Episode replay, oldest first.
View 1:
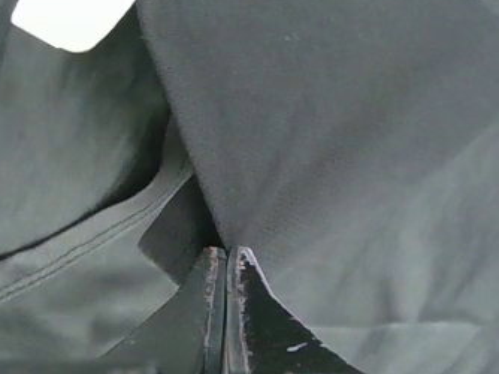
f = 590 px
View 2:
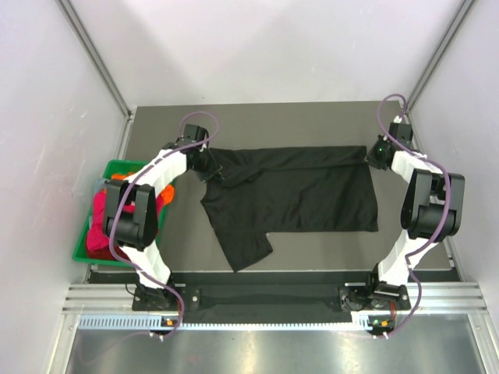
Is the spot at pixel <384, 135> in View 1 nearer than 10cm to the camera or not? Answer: no
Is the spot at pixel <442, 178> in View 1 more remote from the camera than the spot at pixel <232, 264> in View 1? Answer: yes
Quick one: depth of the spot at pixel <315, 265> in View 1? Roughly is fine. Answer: 26cm
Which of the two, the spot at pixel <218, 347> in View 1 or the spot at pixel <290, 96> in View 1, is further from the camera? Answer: the spot at pixel <290, 96> in View 1
